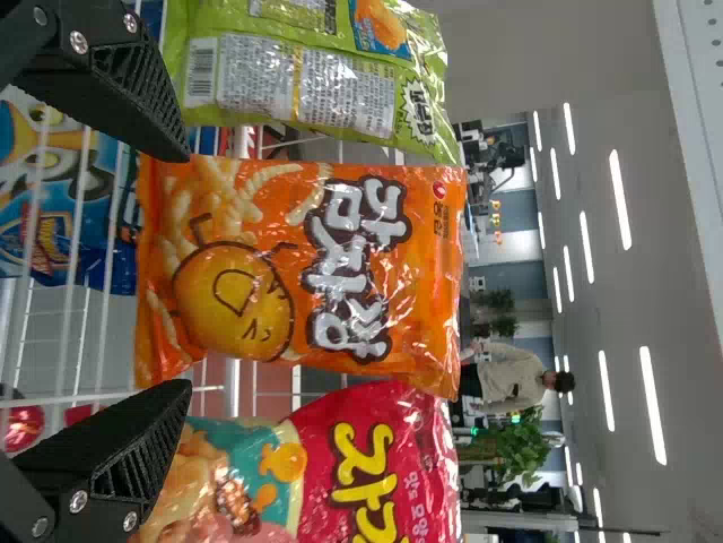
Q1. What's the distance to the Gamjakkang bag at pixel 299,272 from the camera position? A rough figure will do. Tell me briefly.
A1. The camera is separated from the Gamjakkang bag at pixel 299,272 by 28 cm.

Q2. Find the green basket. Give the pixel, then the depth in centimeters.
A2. This photo doesn't show any green basket.

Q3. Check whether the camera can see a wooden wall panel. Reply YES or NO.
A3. NO

